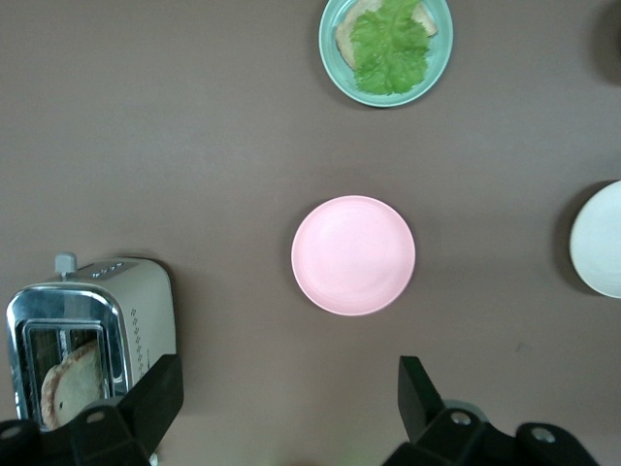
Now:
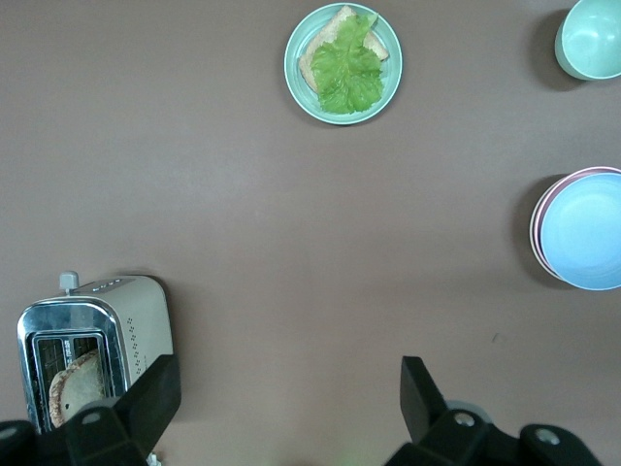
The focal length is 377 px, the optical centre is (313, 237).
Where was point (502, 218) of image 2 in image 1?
[541, 223]
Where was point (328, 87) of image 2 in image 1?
[366, 63]
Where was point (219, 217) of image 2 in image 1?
[234, 201]
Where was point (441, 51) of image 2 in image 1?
[494, 32]
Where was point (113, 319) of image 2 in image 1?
[114, 310]
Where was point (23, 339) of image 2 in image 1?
[13, 326]
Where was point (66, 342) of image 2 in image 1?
[61, 332]
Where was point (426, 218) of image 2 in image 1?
[460, 217]
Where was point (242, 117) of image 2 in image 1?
[266, 91]
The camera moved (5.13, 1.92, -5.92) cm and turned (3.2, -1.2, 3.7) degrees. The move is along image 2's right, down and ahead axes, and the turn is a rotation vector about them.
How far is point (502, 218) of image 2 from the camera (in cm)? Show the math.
Same point in image 1: (541, 223)
Lens distortion: small
Corrected for the turn = (541, 223) rotated by (-3.2, 1.2, -3.7) degrees = (551, 229)
Parallax in x = 551 - 502 = 49 px
Pixels from centre = 551 - 313 = 238 px
Depth = (focal length · move right - pixels from centre · move ahead) / parallax = (377 · 5.13 - 238 · (-5.92)) / 49 = (1934.01 - (-1408.96)) / 49 = 3342.97 / 49 = 68.2 cm
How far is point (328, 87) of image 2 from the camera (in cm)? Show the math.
Same point in image 1: (366, 63)
Lens distortion: small
Corrected for the turn = (366, 63) rotated by (-3.2, 1.2, -3.7) degrees = (362, 84)
Parallax in x = 362 - 328 = 34 px
Pixels from centre = 362 - 313 = 49 px
Depth = (focal length · move right - pixels from centre · move ahead) / parallax = (377 · 5.13 - 49 · (-5.92)) / 34 = (1934.01 - (-290.08)) / 34 = 2224.09 / 34 = 65.4 cm
